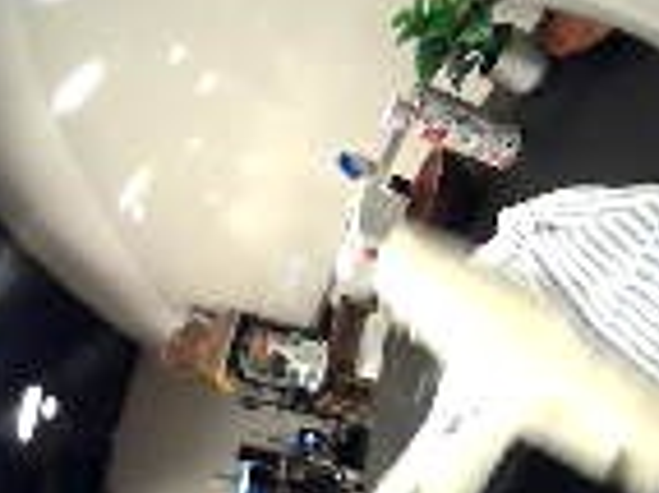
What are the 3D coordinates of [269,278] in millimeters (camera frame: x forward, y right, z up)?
(1964, -337, -179)

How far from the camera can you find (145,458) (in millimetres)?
5144

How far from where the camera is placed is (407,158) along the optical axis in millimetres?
974

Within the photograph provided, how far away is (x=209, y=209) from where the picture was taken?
4.965 feet

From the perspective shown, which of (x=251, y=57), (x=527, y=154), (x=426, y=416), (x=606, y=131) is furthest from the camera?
(x=251, y=57)

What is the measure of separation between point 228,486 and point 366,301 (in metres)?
5.205

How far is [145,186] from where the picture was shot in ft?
4.918

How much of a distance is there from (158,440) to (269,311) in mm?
4848

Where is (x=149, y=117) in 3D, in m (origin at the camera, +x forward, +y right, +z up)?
(1.131, -0.639, 0.435)

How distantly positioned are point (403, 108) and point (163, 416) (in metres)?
6.699

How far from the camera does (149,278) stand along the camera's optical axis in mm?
2542

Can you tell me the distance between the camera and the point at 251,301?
2.368 metres

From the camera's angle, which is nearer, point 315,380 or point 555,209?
point 555,209

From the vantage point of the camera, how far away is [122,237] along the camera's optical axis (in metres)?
2.043

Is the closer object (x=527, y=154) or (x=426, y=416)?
(x=527, y=154)

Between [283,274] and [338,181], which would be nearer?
[338,181]

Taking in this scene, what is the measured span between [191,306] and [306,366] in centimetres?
157.6

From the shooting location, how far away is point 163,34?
2.765 ft

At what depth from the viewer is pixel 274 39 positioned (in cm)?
78.0

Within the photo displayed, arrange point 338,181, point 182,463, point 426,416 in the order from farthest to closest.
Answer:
point 182,463 → point 338,181 → point 426,416

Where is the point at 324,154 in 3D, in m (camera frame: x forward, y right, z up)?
(1.057, -0.020, 0.281)

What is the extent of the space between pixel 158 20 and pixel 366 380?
5.032ft

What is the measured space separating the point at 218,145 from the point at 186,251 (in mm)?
951
